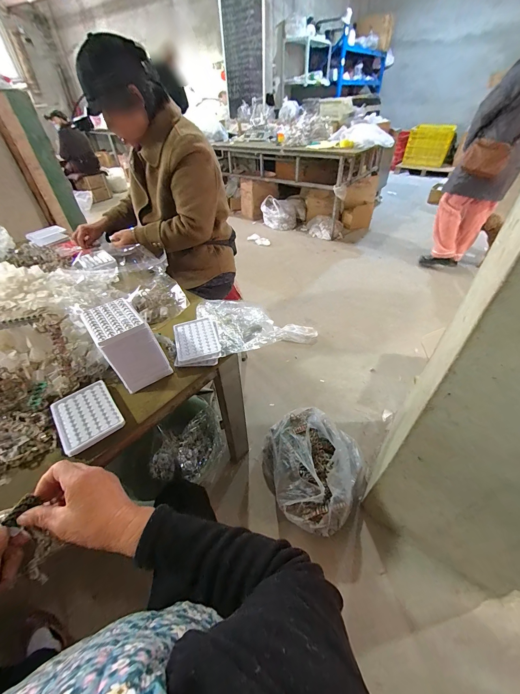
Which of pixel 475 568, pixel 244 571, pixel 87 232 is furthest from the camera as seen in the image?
pixel 87 232

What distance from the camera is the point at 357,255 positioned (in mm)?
2630

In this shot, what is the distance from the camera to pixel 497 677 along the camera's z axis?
73.0 cm

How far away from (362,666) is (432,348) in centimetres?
125.2

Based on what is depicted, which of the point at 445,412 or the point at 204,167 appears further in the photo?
the point at 204,167

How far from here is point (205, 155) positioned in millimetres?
905

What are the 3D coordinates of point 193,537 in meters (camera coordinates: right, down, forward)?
(-0.074, 0.211, 0.302)

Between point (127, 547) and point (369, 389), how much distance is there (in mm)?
1386

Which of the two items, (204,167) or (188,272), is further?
(188,272)

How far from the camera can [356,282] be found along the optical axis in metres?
2.194

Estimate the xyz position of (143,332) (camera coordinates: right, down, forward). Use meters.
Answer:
(-0.215, -0.027, 0.508)

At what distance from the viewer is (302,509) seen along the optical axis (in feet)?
3.159

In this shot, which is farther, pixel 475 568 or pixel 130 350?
pixel 475 568

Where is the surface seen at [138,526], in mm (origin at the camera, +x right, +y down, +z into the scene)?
(-135, 199, 304)

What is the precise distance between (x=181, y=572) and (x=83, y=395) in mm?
387

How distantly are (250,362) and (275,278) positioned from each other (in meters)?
1.082

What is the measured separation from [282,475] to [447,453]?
567mm

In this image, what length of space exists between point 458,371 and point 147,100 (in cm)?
120.9

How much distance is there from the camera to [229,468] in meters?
1.127

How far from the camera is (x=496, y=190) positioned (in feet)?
6.734

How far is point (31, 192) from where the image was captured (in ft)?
6.827

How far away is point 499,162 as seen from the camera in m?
1.905

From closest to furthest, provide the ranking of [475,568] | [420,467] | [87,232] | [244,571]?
[244,571]
[420,467]
[475,568]
[87,232]
